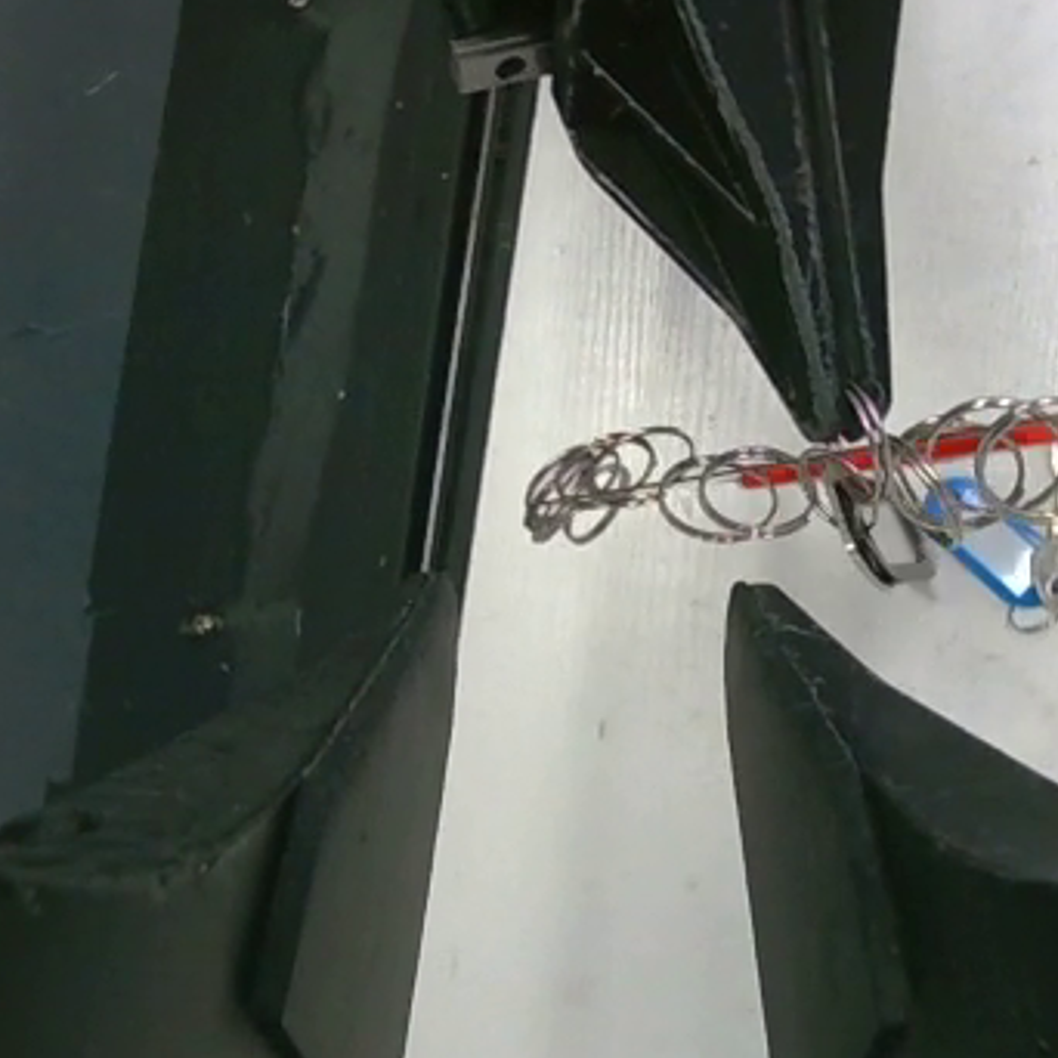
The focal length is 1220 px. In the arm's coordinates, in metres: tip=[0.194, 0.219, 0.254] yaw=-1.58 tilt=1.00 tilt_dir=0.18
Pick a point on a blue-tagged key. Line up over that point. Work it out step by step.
Blue-tagged key: pixel (1000, 549)
Spot straight below the gripper: (816, 603)
Offset right in the picture ≈ 0.057 m
Offset up in the picture ≈ 0.017 m
Picture right, in the arm's axes = (cos(yaw), sin(yaw)) = (cos(-1.58), sin(-1.58)) = (-0.009, -1.000)
Picture up, in the arm's axes = (-sin(yaw), cos(yaw)) = (1.000, -0.009)
Move = offset right × picture right + offset up × picture up = 0.057 × (-0.009, -1.000) + 0.017 × (1.000, -0.009) = (0.016, -0.057) m
Goal = tip + move = (0.194, 0.219) + (0.016, -0.057) = (0.210, 0.162) m
Distance to move = √(0.016² + (-0.057)²) = 0.059 m
Lined up before moving (within 0.02 m)? 0.059 ≥ 0.02, so no
